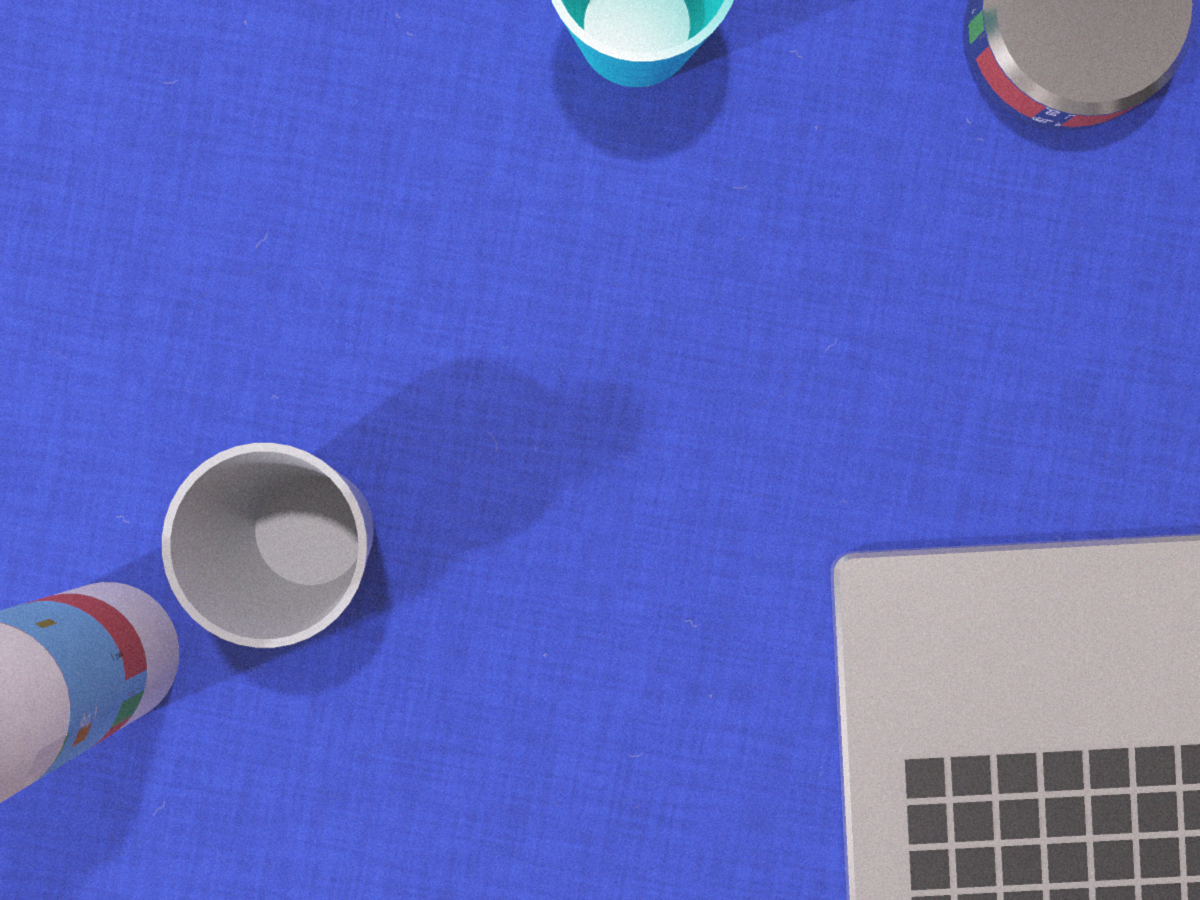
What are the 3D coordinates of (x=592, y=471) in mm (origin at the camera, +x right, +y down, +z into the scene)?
(-3, 9, 555)

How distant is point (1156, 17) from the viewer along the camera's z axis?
1.700ft

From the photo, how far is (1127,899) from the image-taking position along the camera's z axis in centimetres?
54.4

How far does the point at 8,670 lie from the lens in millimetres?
414

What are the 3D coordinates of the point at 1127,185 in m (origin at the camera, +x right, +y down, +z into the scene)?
(0.221, -0.111, 0.554)

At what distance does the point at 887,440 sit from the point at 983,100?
0.486 feet

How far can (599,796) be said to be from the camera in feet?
1.827

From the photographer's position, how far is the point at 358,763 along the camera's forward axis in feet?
1.826

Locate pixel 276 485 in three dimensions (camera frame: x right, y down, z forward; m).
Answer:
(-0.135, 0.015, 0.550)

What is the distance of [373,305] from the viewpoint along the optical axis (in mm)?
554

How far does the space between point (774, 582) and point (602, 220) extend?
168 mm

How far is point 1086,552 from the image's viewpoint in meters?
0.544

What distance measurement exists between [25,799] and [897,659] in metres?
0.370

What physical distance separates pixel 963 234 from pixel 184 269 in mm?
327

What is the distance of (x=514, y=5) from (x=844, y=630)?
29.4cm

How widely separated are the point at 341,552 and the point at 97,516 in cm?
10.5

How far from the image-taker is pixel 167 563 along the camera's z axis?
476mm

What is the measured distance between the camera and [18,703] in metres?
0.411
